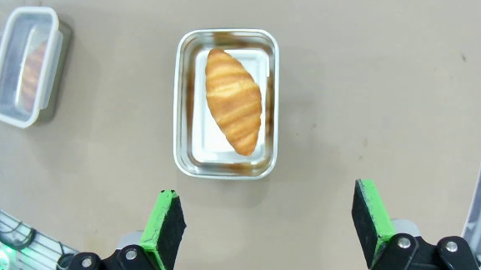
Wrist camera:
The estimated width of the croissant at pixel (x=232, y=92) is 6.7 centimeters.
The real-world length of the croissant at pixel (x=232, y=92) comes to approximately 12.2 centimeters.
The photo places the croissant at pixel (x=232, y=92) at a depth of 36.6 centimeters.
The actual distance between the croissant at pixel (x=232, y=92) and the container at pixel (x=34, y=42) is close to 39.2 centimeters.
